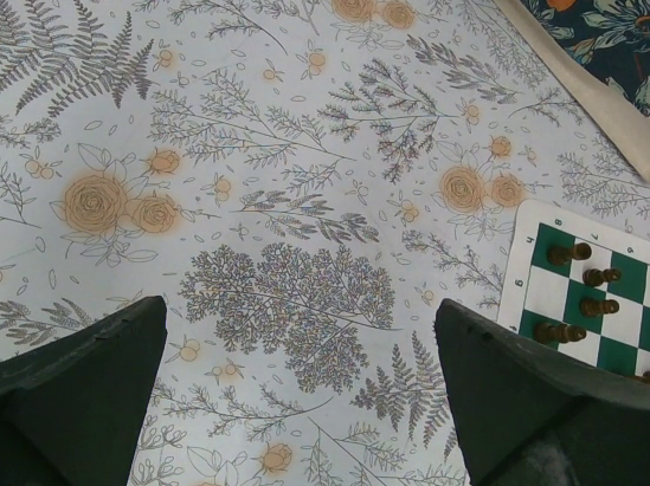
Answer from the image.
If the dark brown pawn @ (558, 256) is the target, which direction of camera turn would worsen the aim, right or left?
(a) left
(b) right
a
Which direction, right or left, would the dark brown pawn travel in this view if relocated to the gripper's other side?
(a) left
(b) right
a
